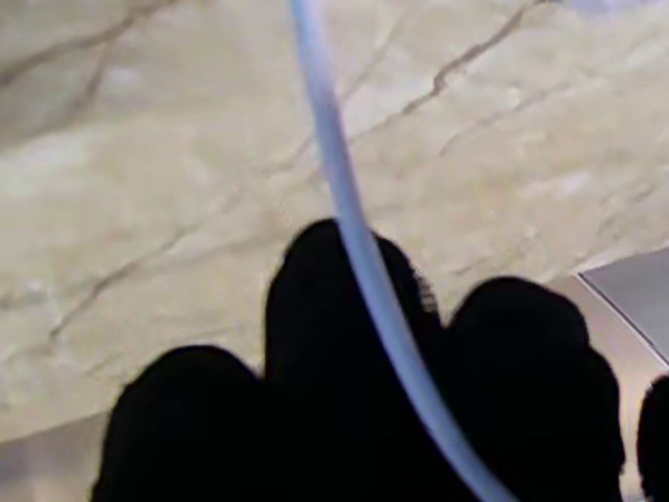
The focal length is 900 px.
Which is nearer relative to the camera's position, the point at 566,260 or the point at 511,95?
the point at 511,95

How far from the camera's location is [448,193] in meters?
0.355

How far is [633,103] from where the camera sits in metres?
0.325

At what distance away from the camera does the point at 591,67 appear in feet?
0.975

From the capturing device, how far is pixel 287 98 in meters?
0.275

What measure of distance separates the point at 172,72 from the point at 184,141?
0.032 meters

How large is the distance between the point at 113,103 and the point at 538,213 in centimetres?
19.7

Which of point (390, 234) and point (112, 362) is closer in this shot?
point (390, 234)

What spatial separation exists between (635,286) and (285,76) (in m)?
0.322

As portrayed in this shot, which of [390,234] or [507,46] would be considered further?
[390,234]

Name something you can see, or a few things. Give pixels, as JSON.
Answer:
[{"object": "cable", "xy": [347, 185]}]

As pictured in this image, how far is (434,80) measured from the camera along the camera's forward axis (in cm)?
28.3

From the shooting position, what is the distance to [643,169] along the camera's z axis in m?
0.381

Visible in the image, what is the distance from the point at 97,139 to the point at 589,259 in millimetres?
279

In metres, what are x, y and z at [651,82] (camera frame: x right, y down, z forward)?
(0.113, -0.062, 0.314)

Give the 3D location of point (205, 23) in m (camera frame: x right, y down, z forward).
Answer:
(-0.028, -0.054, 0.239)

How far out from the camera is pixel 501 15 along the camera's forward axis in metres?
0.261

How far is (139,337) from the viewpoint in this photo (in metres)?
0.401
